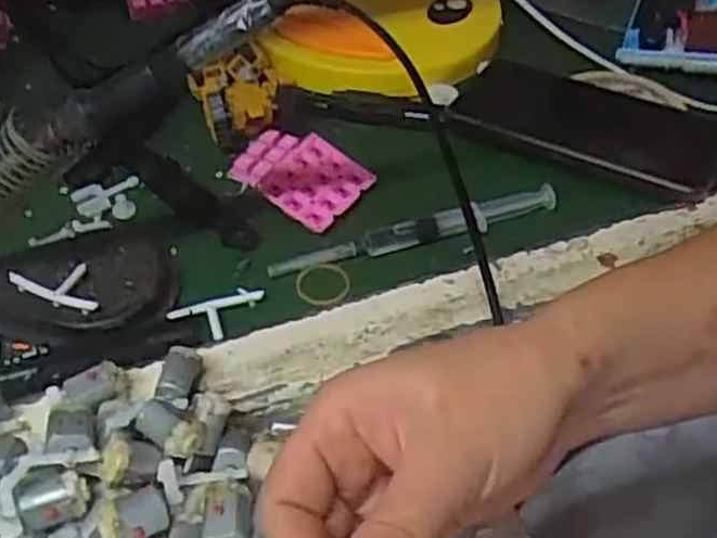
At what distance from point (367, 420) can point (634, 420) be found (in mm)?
113

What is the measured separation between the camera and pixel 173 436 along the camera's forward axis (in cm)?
35.3

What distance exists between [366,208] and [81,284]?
0.171 m

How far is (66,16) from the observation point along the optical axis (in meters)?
0.704

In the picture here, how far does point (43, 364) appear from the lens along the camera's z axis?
0.420m

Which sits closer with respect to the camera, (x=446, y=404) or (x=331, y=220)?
(x=446, y=404)

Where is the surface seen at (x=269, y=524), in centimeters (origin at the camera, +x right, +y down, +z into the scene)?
(-2.9, 8.2, 26.5)

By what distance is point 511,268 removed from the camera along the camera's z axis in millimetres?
456

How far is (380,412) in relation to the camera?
0.273 meters

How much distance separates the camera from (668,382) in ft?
1.053

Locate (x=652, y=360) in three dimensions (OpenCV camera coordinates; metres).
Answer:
(0.111, 0.035, 0.314)

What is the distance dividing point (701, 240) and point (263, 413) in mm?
213

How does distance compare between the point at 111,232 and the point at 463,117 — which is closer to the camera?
the point at 111,232

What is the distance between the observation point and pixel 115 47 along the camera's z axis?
2.359 feet

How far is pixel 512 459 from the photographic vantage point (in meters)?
0.259

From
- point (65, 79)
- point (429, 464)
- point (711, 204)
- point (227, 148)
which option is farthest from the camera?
point (65, 79)

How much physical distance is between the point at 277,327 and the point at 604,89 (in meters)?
0.303

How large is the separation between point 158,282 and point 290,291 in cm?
7.2

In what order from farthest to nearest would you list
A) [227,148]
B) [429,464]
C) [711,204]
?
1. [227,148]
2. [711,204]
3. [429,464]

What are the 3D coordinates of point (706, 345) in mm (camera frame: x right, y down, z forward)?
(134, 30, 323)

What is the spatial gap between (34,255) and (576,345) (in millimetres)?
316

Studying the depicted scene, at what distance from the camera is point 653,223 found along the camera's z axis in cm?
47.9

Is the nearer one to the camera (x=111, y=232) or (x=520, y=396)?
(x=520, y=396)
